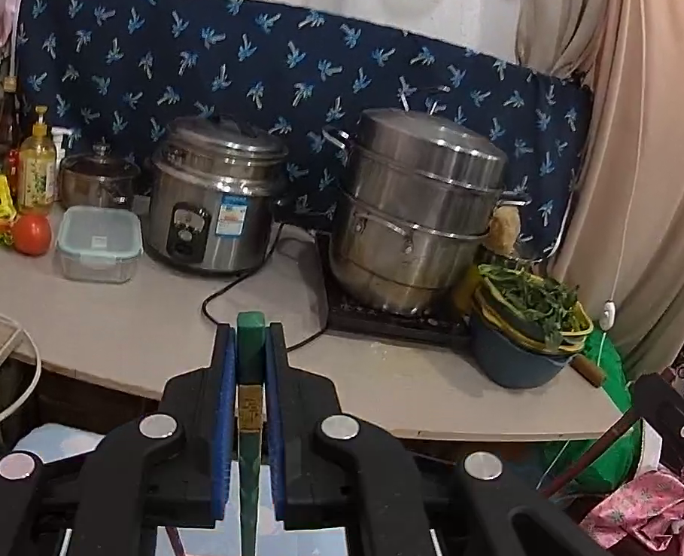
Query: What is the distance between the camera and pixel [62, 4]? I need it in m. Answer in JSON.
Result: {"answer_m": 0.777}
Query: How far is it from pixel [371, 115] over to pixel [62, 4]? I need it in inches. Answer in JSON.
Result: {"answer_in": 30.0}
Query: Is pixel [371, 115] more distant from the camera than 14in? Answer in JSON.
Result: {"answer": true}
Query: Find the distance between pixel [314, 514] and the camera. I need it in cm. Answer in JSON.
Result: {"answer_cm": 6.8}
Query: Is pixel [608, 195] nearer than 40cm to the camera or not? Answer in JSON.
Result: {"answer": false}
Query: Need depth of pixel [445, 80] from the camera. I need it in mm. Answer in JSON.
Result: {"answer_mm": 982}
